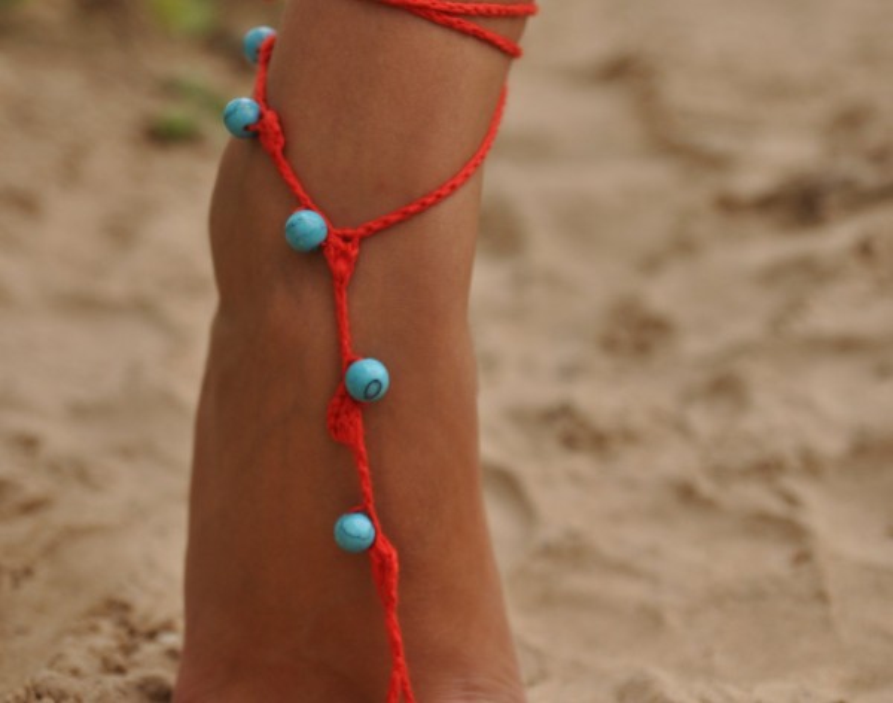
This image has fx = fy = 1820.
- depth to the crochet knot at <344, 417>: 16.3 in
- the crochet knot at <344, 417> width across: 0.3 in
